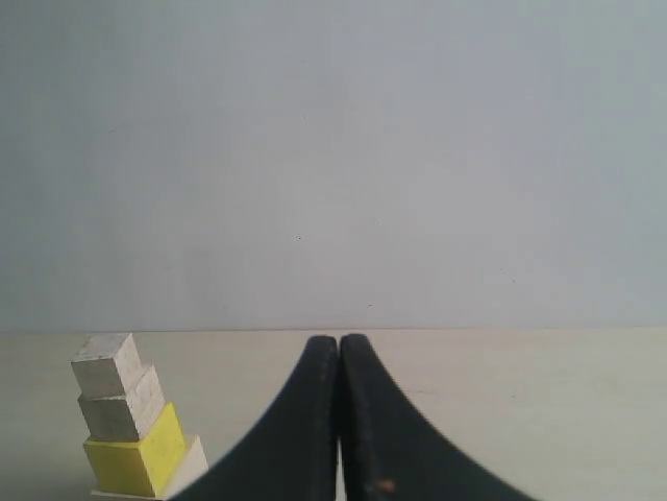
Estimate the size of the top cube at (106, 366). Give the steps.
Actual size ≈ 5.6 cm
Edge pixels: (97, 337), (117, 396)
Apparent size = sqrt((117 - 97)^2 + (396 - 337)^2) = 62 px
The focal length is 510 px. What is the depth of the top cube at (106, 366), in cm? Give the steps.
Distance = focal length * actual size / apparent size = 510 * 5.6 / 62 = 46.1 cm
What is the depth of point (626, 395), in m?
0.62
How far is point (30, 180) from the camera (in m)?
0.84
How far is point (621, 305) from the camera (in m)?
0.73
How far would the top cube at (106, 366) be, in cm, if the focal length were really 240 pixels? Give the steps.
Distance = focal length * actual size / apparent size = 240 * 5.6 / 62 = 21.7 cm
